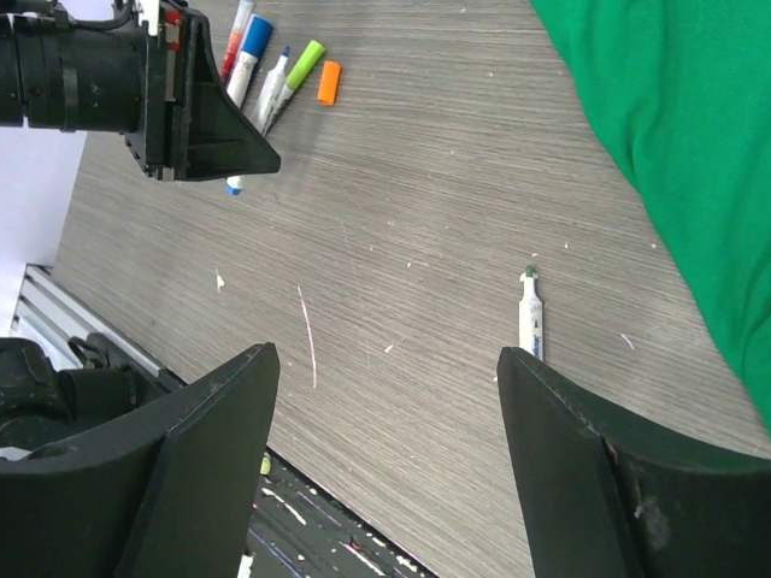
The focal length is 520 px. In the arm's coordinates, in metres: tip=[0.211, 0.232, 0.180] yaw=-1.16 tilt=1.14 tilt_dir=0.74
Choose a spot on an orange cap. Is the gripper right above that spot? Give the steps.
Orange cap: at (331, 69)
Spot straight below the gripper: (562, 367)
Offset right in the image ~ -0.155 m
Offset up in the image ~ 0.226 m
Image right, in the arm's axes = (cos(yaw), sin(yaw)) = (cos(-1.16), sin(-1.16)) = (0.399, -0.917)
Image up, in the arm's axes = (-sin(yaw), cos(yaw)) = (0.917, 0.399)
Move = offset right * image right + offset up * image up = -0.155 * (0.399, -0.917) + 0.226 * (0.917, 0.399) = (0.145, 0.232) m
Target = tip + move = (0.211, 0.232) + (0.145, 0.232) = (0.356, 0.464) m
Distance to move = sqrt(0.145**2 + 0.232**2) = 0.274 m
Lined up (within 0.02 m)? 0.274 >= 0.02, so no
